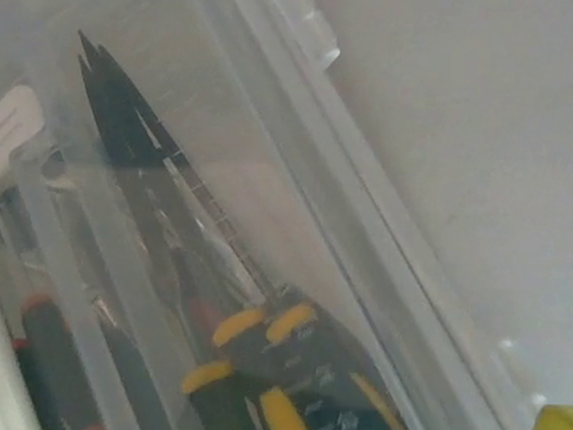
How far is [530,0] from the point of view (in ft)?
0.843

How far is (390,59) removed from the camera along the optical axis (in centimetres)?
26.7

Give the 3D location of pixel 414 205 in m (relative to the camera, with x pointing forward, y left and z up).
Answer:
(0.255, -0.049, 0.004)

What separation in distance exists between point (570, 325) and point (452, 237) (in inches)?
1.97

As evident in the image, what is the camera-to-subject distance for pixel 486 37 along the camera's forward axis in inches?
10.20

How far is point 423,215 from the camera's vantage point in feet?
0.832

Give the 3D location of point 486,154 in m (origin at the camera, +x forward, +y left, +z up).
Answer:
(0.252, -0.076, 0.023)

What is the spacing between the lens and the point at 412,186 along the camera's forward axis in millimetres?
256

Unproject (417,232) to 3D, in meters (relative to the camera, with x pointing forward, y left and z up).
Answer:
(0.253, -0.050, -0.007)

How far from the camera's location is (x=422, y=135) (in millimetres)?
258

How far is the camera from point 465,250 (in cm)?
24.8

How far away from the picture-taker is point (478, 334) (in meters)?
0.241

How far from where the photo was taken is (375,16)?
0.271m

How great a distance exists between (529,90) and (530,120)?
0.48 inches
